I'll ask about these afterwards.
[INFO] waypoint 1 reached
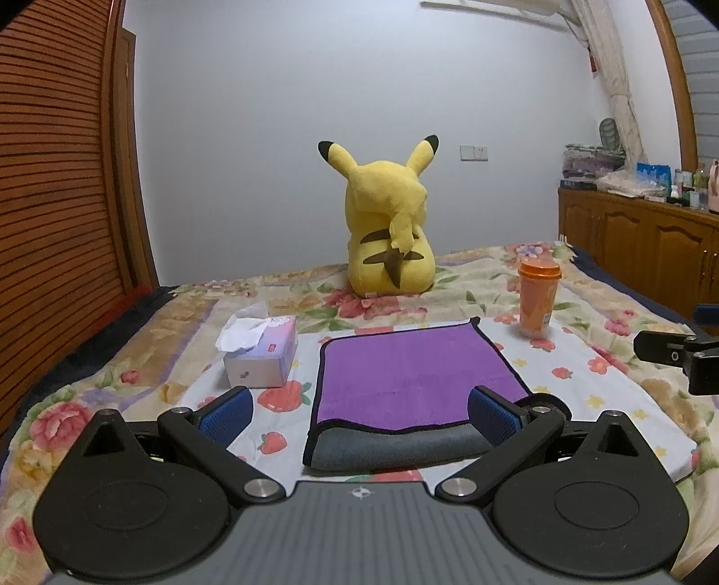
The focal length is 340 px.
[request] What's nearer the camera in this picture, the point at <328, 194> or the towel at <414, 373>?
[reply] The towel at <414, 373>.
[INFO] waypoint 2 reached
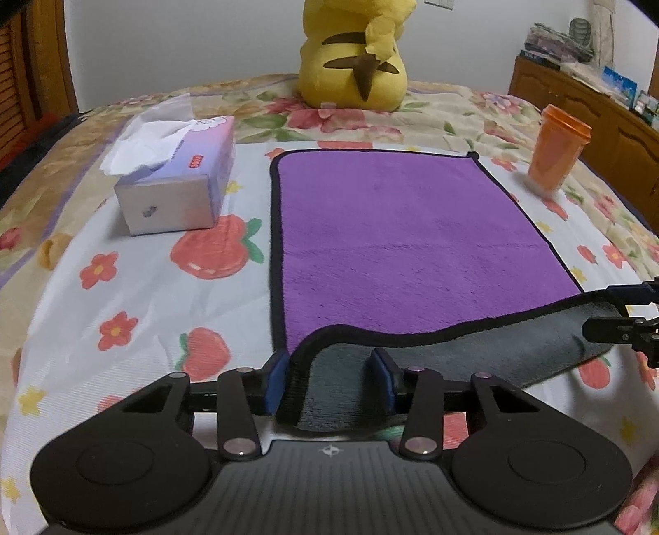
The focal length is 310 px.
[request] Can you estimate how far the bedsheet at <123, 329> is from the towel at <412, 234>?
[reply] 0.24 m.
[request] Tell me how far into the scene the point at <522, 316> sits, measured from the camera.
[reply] 0.20 m.
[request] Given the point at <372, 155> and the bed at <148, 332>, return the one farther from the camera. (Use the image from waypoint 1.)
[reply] The point at <372, 155>.
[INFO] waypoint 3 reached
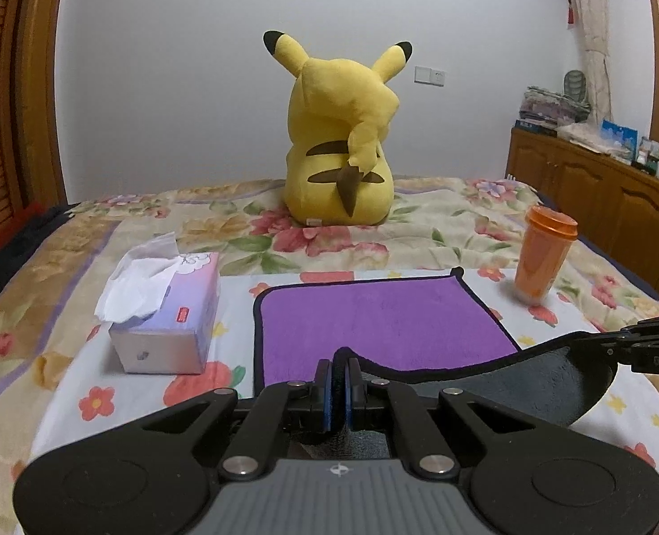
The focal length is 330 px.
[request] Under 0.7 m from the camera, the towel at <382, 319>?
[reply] Yes.
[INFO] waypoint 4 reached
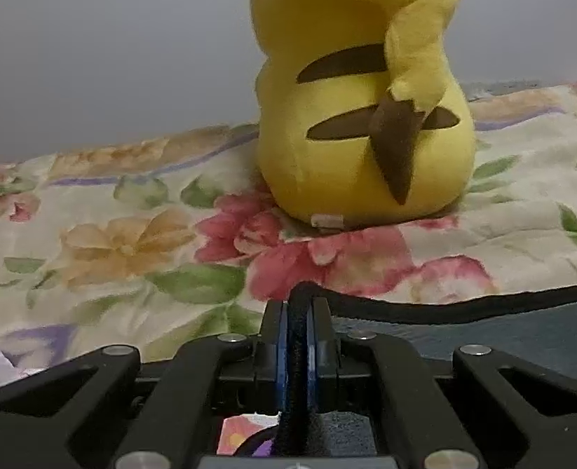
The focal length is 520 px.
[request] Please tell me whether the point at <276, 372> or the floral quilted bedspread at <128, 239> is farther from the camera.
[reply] The floral quilted bedspread at <128, 239>.
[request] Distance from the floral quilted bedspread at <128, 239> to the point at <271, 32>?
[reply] 0.26 m.
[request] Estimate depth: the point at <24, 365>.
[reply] 0.36 m.
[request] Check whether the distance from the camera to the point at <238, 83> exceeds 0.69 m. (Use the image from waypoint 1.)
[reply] Yes.
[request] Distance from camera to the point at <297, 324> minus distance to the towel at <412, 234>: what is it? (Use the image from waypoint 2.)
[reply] -0.07 m.
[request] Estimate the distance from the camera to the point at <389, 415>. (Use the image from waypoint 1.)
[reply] 0.40 m.
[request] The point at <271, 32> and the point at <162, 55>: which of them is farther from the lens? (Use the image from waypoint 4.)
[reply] The point at <162, 55>.
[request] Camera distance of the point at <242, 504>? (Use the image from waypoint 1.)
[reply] 0.06 m.
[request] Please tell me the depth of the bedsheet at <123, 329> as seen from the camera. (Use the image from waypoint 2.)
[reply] 0.17 m.
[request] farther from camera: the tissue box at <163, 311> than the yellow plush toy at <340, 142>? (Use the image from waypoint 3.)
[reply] No.
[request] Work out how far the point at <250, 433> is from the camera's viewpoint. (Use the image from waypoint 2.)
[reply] 0.06 m.
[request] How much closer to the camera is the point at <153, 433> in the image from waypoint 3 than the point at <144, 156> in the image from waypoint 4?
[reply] 0.65 m.
